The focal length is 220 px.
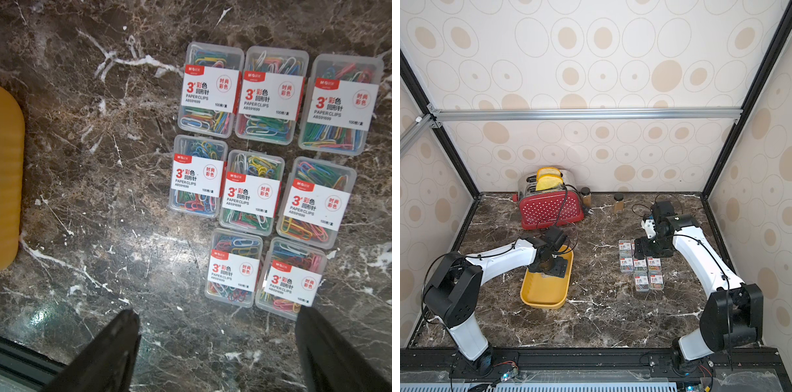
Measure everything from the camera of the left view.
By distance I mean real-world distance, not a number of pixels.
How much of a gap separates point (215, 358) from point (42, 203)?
28.2cm

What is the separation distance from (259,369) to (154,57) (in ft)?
1.126

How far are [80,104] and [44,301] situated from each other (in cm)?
25.7

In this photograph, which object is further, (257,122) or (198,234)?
(198,234)

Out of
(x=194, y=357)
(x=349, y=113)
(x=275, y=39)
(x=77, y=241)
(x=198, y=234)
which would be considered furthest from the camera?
(x=77, y=241)

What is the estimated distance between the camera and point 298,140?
0.184 metres

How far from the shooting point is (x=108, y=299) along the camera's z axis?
0.297 metres

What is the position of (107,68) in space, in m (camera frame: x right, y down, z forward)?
(-0.093, -0.127, 0.244)

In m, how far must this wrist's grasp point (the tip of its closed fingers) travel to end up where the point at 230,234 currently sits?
0.123

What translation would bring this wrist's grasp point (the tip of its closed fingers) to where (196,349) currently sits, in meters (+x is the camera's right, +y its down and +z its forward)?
(-0.008, 0.126, 0.177)

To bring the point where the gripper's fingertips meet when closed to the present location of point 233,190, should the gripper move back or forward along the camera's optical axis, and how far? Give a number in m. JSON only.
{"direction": "forward", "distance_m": 0.105}

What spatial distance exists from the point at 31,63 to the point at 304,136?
30.8 cm

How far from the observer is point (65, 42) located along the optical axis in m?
0.253

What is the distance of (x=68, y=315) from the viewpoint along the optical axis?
1.058ft

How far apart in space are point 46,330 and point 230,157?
0.355 metres

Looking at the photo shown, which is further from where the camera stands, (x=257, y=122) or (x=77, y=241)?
(x=77, y=241)

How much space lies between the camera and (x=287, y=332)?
23.4cm

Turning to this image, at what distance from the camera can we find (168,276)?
26.5cm

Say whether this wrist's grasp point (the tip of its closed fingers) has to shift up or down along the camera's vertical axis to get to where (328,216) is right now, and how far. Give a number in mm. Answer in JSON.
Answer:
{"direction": "up", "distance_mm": 33}

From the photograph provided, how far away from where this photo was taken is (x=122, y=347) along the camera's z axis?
0.278 ft

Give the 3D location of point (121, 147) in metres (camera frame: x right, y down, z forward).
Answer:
(-0.082, -0.050, 0.255)

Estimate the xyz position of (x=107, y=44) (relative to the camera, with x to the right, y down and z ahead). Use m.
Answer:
(-0.091, -0.148, 0.239)

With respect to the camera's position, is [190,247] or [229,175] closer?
[229,175]

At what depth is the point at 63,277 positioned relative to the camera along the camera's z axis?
1.025 ft

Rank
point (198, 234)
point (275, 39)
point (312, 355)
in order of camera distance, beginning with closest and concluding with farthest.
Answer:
point (312, 355)
point (275, 39)
point (198, 234)

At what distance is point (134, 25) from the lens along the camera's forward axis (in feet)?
0.746

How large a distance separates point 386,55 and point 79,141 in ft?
1.034
